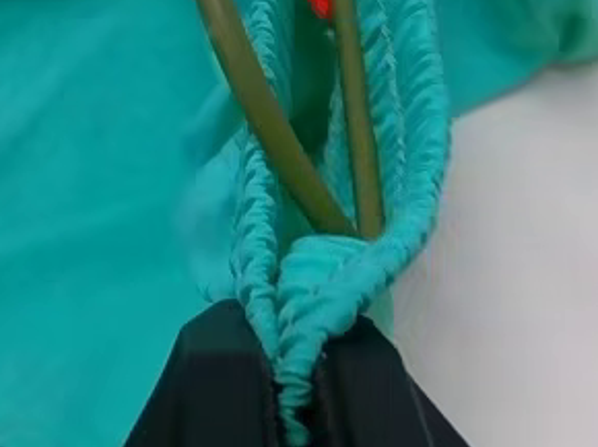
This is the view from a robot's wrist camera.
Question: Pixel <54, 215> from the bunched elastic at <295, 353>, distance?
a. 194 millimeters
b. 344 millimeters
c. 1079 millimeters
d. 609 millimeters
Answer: a

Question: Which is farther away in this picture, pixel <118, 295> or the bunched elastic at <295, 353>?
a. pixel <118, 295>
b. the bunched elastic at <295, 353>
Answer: a

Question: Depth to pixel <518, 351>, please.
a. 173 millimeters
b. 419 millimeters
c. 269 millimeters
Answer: c

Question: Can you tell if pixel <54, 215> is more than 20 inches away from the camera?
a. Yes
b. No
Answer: b

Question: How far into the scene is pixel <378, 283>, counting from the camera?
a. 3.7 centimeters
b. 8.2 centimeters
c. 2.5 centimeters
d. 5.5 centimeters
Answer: b

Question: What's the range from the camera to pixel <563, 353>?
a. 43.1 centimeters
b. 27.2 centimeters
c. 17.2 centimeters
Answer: b

